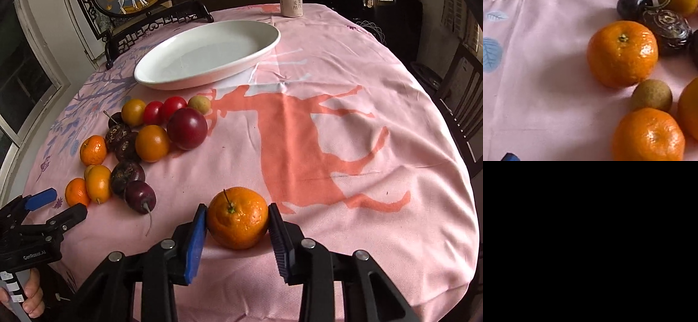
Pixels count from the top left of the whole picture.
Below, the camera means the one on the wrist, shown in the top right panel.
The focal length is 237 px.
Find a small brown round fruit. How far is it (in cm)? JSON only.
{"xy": [652, 96], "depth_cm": 13.0}
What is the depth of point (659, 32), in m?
0.157
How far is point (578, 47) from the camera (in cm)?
17.4
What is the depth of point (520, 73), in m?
0.162
